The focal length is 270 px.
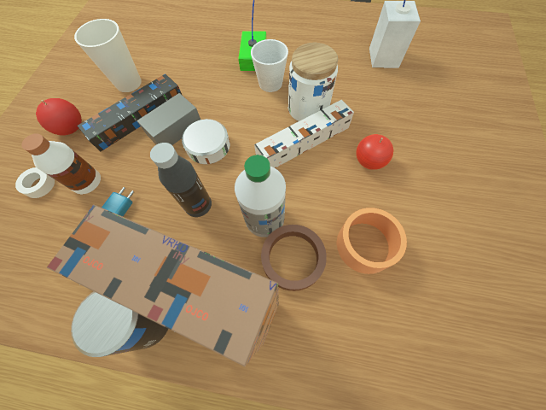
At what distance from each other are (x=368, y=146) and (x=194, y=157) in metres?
0.307

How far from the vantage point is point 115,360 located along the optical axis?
0.376 m

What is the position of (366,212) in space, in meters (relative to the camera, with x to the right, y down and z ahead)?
(0.143, 0.011, 0.407)

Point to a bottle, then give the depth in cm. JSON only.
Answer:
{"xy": [181, 180], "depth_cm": 35.8}

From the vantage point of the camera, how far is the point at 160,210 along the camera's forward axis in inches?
18.47

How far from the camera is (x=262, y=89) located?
57.9 cm

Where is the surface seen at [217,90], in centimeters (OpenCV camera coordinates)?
(-12.3, -25.3, 58.4)

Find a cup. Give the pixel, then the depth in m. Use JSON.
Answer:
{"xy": [109, 53], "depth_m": 0.499}

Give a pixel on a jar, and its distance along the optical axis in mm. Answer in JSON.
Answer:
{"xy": [311, 79], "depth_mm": 442}

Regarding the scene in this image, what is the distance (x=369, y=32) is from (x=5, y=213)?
2.807ft

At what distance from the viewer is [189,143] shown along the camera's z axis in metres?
0.483

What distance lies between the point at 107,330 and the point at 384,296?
0.367m

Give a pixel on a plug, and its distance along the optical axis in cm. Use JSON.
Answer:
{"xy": [119, 202], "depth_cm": 45.5}

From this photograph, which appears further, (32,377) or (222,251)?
(32,377)

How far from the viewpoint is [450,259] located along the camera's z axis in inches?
16.62

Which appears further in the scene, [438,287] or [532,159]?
[532,159]

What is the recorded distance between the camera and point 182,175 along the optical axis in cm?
35.5

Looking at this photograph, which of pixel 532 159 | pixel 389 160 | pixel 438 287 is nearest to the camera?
pixel 438 287

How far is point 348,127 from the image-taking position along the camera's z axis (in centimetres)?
53.1

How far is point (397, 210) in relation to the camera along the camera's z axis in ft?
1.503

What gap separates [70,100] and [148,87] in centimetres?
19.5
